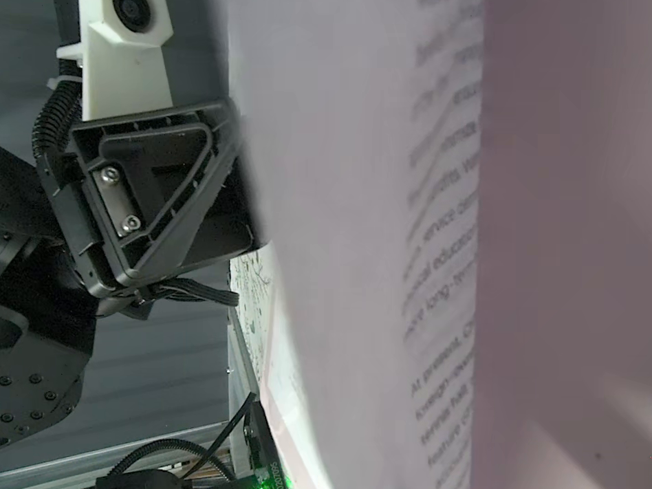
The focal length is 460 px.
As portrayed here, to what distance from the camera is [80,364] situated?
29.5 cm

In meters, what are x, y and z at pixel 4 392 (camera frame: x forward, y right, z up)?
(0.291, -0.176, -0.079)

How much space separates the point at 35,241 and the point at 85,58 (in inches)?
3.78

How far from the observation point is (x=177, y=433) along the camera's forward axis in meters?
0.785

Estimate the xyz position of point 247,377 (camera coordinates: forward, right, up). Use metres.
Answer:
(0.564, -0.087, -0.149)

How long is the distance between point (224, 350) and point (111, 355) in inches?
5.71

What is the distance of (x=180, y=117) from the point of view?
0.205 meters

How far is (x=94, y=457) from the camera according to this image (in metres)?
0.754

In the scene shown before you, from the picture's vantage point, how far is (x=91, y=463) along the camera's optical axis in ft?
2.460

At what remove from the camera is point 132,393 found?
0.725m

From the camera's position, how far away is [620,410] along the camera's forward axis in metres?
0.081

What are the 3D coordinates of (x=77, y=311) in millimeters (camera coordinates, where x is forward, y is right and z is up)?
(305, -144, -39)

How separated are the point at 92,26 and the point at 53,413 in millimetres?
204

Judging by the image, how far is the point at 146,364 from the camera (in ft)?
2.327

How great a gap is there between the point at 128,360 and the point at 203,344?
0.098 metres

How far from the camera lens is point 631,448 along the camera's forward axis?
0.079 metres
